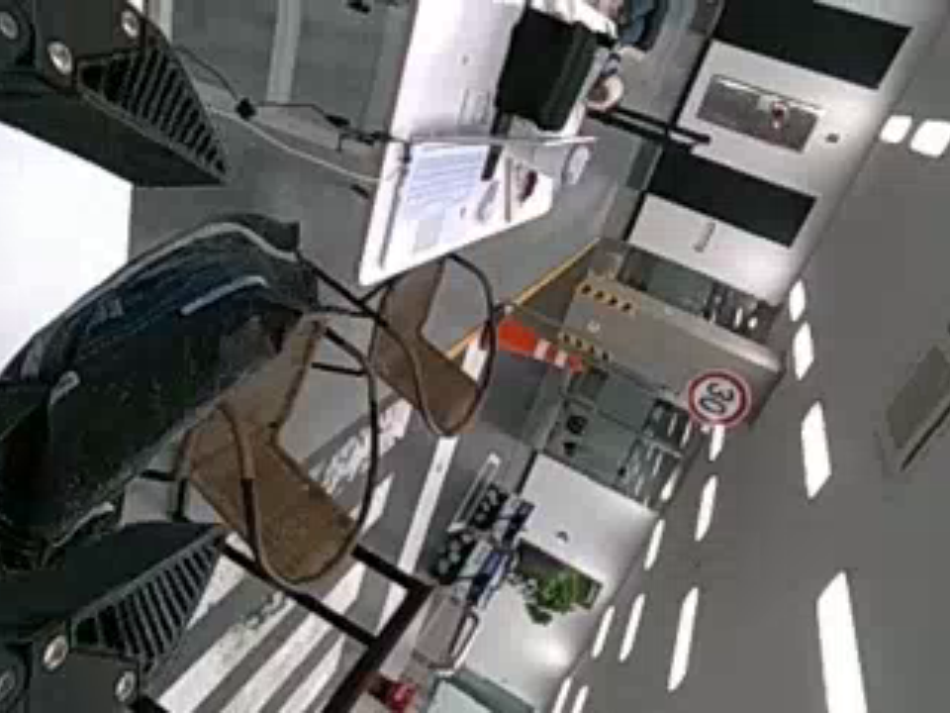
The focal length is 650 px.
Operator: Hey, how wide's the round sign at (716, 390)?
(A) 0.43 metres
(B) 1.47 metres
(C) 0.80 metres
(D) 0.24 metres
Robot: A
